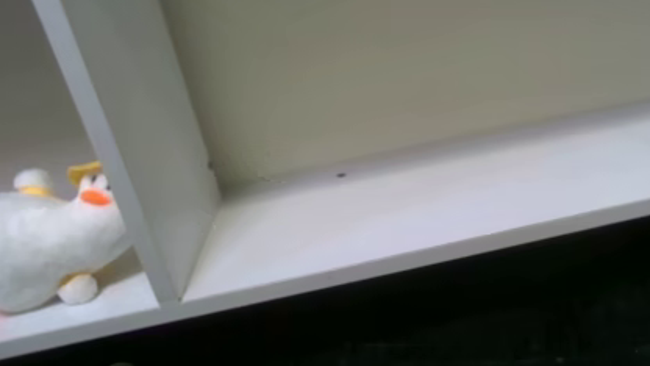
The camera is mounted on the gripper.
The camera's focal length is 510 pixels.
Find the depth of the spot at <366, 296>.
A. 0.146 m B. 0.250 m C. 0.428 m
C.
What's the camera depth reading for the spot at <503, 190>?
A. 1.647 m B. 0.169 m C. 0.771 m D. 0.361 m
D.
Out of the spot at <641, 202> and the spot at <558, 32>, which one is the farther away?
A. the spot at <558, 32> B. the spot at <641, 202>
A.
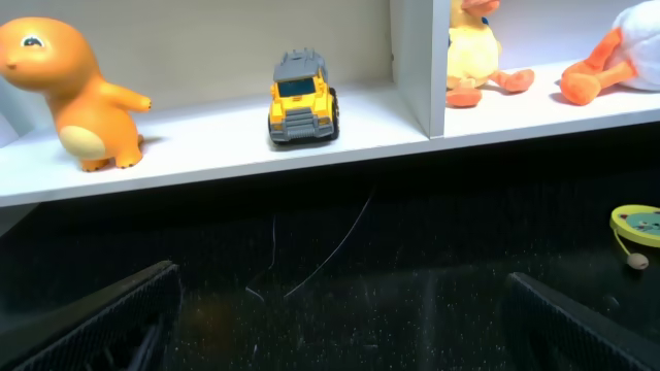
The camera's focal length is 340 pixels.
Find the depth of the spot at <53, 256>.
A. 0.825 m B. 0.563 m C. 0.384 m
C.
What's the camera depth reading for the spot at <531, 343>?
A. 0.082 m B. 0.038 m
A.
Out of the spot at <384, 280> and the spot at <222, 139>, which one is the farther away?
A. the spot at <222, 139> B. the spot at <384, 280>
A.
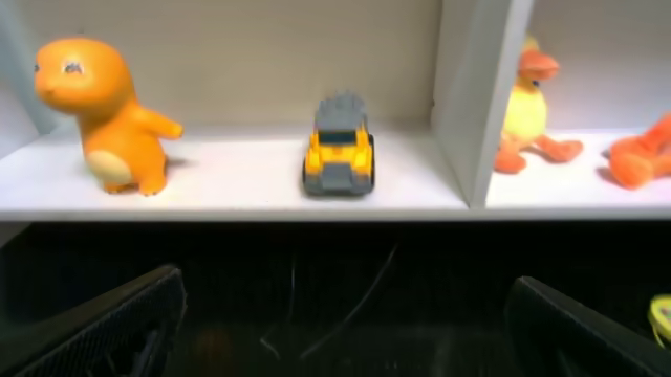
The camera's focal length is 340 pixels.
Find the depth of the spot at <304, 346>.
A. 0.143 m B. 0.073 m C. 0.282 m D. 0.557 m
C.
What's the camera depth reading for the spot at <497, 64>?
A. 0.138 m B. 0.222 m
B.
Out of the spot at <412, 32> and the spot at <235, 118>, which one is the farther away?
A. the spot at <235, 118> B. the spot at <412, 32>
A.
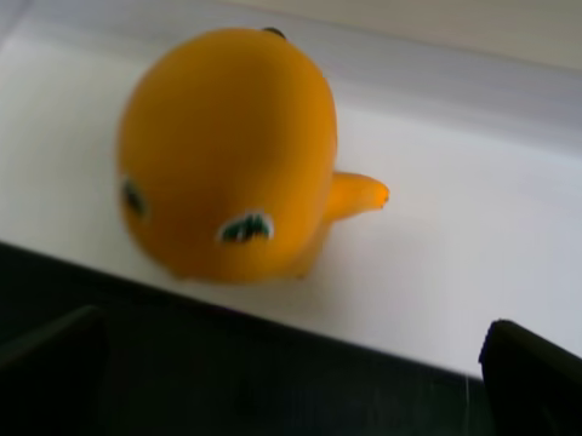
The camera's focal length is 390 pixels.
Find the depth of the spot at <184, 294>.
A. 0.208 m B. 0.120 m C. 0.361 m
A.
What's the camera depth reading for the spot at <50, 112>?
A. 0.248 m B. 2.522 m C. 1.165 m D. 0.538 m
A.
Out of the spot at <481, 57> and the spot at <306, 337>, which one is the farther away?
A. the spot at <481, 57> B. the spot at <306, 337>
A.
